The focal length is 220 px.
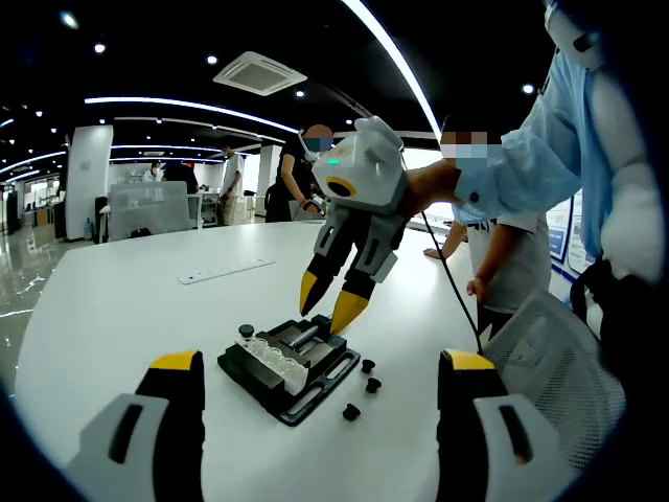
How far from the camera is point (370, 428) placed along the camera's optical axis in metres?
0.17

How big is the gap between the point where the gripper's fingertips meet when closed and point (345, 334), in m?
0.24

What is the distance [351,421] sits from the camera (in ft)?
0.60

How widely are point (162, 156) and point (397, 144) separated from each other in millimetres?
7838

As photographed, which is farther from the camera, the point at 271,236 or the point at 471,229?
the point at 271,236

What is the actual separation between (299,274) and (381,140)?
46.8cm

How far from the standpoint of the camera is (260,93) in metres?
2.48

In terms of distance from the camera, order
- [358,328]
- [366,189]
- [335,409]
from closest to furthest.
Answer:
[366,189] < [335,409] < [358,328]

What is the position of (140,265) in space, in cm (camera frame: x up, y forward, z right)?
(-2.9, 46.6, -54.5)

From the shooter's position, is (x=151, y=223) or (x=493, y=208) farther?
(x=151, y=223)

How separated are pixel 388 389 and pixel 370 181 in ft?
0.79

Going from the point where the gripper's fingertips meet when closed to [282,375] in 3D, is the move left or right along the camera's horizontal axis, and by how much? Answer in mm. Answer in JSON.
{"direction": "left", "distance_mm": 49}

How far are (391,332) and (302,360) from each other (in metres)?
0.20

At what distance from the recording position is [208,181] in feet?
18.99

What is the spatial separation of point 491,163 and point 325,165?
187 mm

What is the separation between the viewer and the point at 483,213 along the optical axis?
21.8cm

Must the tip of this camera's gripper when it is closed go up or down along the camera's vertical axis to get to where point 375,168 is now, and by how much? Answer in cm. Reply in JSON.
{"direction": "up", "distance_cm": 13.0}

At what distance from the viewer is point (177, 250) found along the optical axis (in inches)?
24.91

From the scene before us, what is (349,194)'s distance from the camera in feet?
0.62

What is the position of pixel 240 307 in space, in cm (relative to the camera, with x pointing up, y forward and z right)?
(-9.9, 38.1, -16.4)

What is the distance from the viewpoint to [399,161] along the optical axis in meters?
0.17

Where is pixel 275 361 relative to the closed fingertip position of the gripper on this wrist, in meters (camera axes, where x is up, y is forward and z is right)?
(-0.051, 0.089, -0.059)

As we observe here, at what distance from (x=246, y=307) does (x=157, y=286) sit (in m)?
0.24

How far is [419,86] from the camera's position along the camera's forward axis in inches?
78.75

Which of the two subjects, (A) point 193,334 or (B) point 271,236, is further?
(B) point 271,236

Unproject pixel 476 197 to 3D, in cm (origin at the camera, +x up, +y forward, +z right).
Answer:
(6.8, 20.9, 17.2)

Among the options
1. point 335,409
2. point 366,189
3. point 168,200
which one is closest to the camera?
point 366,189
